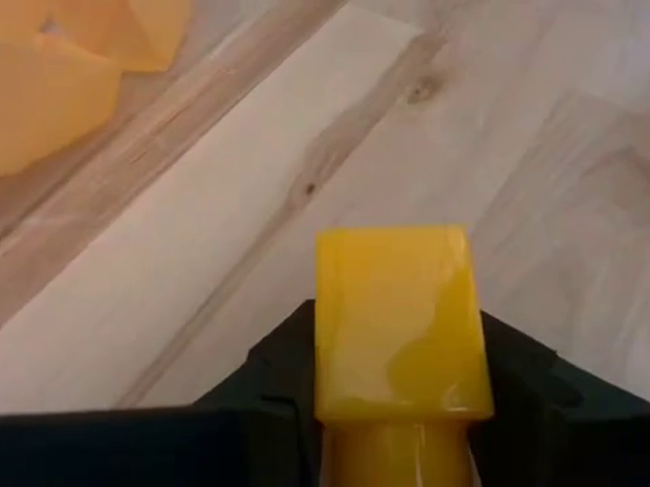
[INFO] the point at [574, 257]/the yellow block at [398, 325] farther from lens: The point at [574, 257]
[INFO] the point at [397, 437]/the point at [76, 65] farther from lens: The point at [76, 65]
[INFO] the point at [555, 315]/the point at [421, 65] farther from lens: The point at [421, 65]
